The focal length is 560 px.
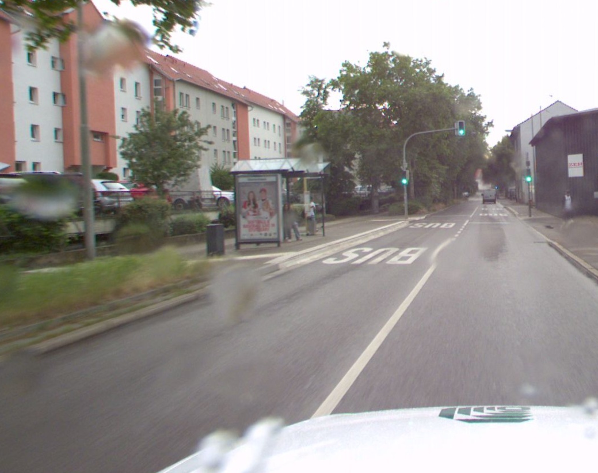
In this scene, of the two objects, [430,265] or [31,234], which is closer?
[430,265]

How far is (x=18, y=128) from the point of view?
152 ft

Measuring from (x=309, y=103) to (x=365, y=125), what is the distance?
26.9ft

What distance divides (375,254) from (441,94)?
2977cm

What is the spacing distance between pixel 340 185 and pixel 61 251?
33.4 metres

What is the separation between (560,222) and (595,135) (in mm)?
4945

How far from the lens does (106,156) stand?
5335 cm

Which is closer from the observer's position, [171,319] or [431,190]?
[171,319]

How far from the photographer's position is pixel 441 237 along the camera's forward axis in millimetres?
19959

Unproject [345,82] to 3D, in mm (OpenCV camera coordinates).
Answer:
(3741, -11926, 44237)

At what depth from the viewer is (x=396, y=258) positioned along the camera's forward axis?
45.8 feet

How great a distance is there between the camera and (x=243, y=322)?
763cm

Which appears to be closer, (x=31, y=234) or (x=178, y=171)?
(x=31, y=234)

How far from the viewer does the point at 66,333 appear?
24.0 feet

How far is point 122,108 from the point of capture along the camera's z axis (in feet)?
186

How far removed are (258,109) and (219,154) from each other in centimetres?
1614

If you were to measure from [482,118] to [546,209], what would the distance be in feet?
99.6

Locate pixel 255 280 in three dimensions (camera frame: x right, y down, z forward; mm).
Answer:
(-655, 782, 11128)

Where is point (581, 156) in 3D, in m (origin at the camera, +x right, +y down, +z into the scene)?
(14.85, -4.15, 26.89)

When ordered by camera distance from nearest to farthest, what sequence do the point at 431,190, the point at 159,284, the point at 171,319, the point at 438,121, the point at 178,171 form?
1. the point at 171,319
2. the point at 159,284
3. the point at 178,171
4. the point at 438,121
5. the point at 431,190

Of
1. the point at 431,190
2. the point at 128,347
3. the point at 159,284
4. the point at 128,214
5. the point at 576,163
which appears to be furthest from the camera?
the point at 431,190

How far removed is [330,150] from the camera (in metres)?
48.0

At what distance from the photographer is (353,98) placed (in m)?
44.5
